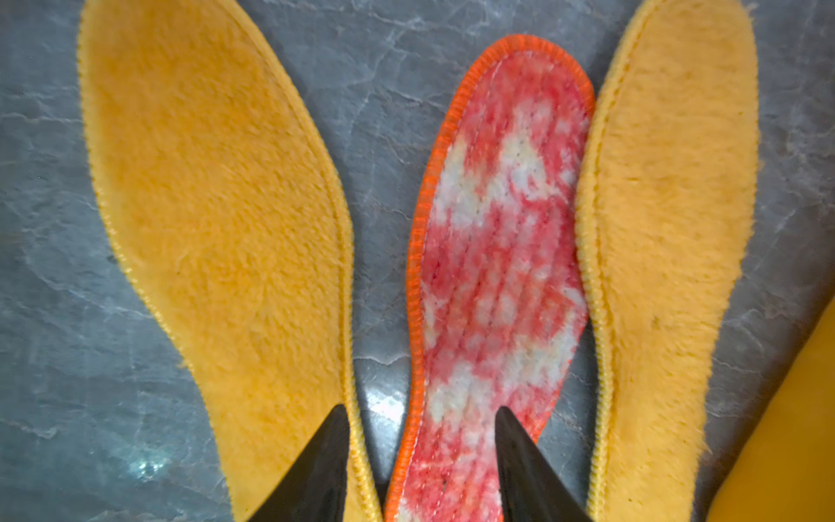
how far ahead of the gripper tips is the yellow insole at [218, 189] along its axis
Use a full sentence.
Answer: Counting only the direction the gripper points, the yellow insole at [218, 189] is ahead of the jaw tips by 1.3 in.
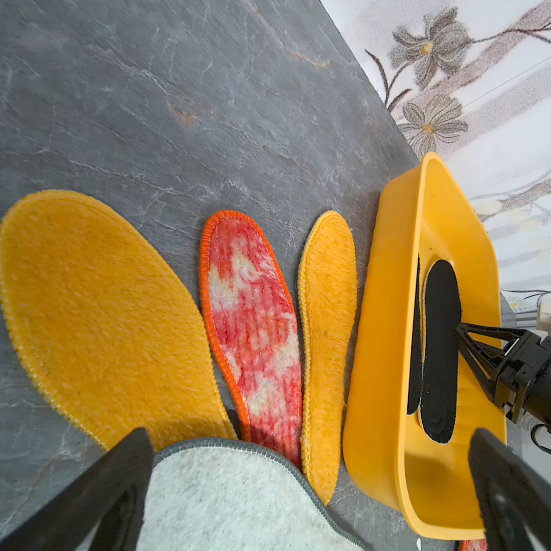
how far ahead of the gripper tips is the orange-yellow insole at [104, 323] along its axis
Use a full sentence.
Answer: Counting only the direction the gripper points, the orange-yellow insole at [104, 323] is ahead of the jaw tips by 2.6 in.
